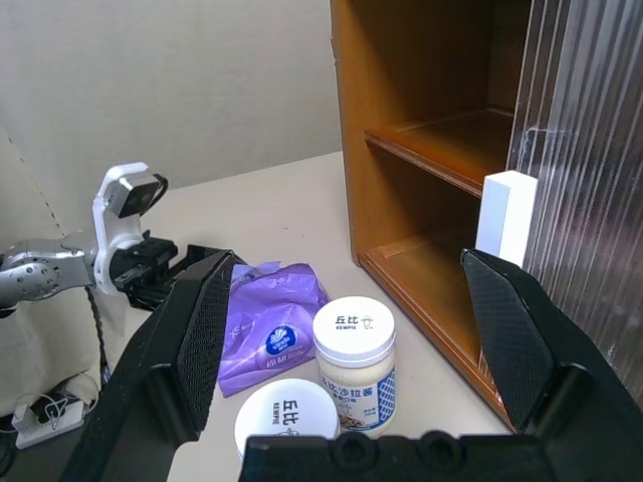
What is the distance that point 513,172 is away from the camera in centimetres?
19.2

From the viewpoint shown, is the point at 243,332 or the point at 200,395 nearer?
the point at 200,395

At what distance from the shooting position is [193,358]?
2.96 inches

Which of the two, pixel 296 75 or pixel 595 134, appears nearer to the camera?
pixel 595 134

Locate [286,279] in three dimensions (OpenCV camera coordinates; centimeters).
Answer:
(-2.3, 3.1, 30.8)

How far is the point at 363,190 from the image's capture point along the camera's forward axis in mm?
373

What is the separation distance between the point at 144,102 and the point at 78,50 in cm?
14.9

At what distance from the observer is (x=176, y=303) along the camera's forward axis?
0.080m

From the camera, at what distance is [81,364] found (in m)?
1.047

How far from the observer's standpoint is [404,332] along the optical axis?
0.337 m

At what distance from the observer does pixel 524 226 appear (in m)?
0.193

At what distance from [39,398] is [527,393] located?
125.6 centimetres

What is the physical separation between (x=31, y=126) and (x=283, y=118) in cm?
53.8

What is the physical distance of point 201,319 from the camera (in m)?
0.080

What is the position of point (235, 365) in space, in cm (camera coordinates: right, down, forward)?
(-6.1, 9.4, 29.9)

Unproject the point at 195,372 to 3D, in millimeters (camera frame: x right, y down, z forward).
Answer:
(-23, 26, 76)

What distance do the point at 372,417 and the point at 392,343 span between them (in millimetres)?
54

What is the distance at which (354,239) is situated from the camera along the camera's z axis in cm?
40.1

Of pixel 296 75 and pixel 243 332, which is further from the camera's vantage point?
pixel 296 75

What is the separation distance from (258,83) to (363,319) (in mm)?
784

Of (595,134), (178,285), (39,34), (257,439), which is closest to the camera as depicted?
(257,439)

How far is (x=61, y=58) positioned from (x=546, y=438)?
0.989m

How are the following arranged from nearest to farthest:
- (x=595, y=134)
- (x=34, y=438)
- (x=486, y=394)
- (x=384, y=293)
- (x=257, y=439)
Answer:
(x=257, y=439) → (x=595, y=134) → (x=486, y=394) → (x=384, y=293) → (x=34, y=438)
